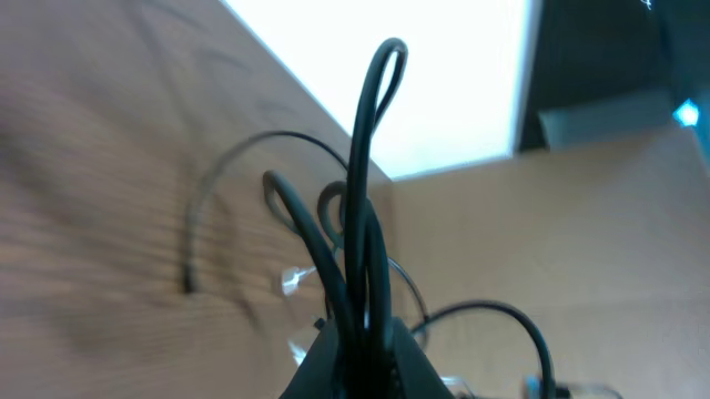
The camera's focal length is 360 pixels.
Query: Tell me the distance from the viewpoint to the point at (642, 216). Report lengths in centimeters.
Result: 81.0 cm
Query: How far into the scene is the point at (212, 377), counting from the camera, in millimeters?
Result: 315 mm
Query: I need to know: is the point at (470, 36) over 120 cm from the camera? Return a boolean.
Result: false
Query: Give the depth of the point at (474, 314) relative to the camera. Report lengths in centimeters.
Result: 90.4 cm
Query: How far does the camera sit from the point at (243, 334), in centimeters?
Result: 36.4 cm
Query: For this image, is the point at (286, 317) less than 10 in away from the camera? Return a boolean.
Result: false
